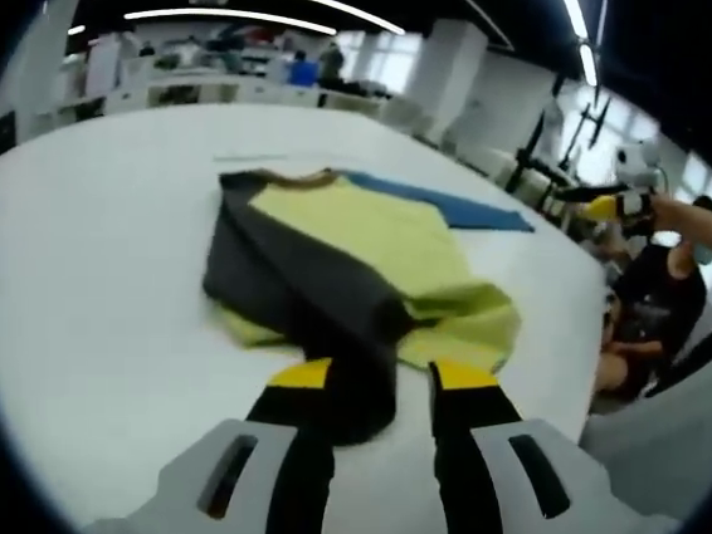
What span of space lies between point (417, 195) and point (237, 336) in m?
0.358

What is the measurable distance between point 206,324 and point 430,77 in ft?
15.652

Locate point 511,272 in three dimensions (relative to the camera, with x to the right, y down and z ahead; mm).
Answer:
(211, 9, 323)

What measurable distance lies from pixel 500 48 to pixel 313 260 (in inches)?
215.70

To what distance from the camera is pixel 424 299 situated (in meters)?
0.202

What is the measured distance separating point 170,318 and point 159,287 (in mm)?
34

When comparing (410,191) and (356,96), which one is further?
(356,96)

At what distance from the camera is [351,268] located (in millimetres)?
182

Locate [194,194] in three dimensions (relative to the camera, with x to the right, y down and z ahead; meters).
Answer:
(-0.202, -0.086, 0.279)

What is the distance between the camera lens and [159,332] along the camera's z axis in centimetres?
14.4

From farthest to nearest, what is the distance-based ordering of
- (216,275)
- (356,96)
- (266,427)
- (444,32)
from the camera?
(444,32) > (356,96) > (216,275) > (266,427)

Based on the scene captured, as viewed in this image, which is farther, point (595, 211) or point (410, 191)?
point (410, 191)

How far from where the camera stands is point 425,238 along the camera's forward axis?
0.306 metres

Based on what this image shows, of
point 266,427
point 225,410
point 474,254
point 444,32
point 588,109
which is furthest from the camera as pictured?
point 444,32

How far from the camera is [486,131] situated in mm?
3846

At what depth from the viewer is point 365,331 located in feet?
0.478

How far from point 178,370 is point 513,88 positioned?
5214 mm

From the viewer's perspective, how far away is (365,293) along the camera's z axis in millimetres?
163

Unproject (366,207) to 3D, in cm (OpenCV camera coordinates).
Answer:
(1.3, -7.6, 33.9)

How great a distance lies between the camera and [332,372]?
9.7cm

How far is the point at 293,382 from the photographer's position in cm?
9.1

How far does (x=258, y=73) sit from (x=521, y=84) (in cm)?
502.3

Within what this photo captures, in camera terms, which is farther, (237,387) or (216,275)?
(216,275)
